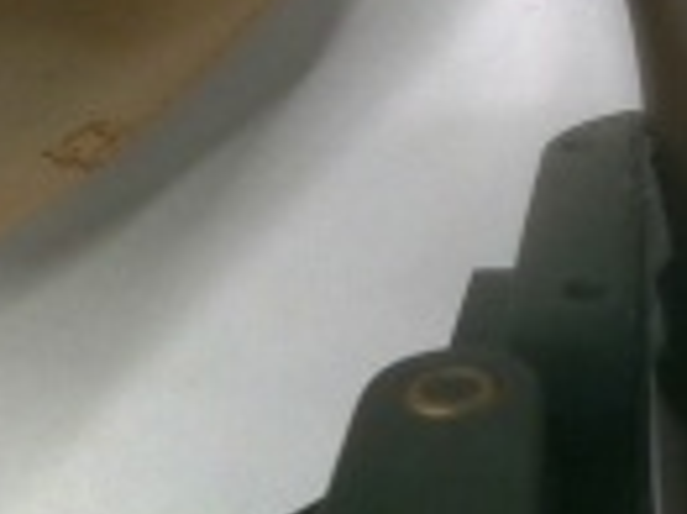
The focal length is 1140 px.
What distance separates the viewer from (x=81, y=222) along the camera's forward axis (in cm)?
12.0

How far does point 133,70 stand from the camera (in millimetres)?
96

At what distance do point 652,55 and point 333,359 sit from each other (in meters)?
0.05

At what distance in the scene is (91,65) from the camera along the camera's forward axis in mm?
91

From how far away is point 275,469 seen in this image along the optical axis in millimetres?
116

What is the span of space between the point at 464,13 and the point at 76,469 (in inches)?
2.25

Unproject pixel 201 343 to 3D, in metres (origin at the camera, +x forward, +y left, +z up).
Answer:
(0.118, 0.013, -0.008)

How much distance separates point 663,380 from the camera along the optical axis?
3.45 inches

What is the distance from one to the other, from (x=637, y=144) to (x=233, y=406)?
0.05 metres

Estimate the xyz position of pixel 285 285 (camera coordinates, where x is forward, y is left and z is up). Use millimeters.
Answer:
(115, 5, -3)

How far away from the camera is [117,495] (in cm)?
12.0

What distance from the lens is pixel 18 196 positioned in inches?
3.99

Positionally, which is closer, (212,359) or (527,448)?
(527,448)

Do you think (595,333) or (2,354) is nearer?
(595,333)

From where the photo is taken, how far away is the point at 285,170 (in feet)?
0.38

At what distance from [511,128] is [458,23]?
1.1 centimetres

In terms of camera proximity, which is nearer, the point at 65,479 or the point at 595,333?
the point at 595,333

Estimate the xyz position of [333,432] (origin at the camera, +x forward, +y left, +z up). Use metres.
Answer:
(0.115, 0.000, -0.017)

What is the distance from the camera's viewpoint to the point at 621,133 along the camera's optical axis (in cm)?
9.1
